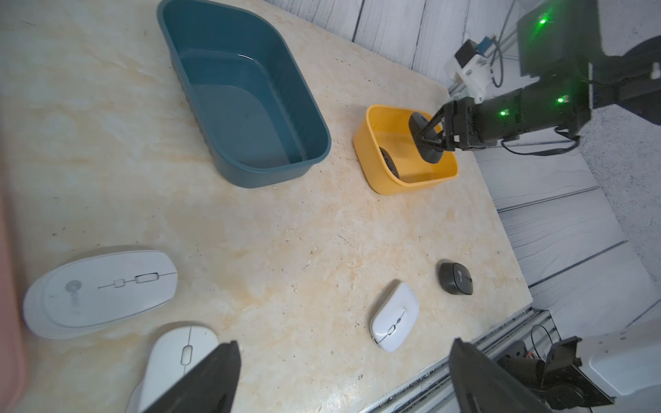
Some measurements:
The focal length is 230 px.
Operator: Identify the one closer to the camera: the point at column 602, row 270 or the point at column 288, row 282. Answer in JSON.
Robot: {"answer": "point at column 288, row 282"}
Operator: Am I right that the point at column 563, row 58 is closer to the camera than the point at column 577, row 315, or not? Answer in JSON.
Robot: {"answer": true}
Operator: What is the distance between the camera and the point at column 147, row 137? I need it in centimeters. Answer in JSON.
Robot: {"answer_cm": 27.0}
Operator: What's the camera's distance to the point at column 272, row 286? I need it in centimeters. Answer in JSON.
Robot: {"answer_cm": 28.9}
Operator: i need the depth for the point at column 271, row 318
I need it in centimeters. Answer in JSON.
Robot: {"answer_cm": 27.6}
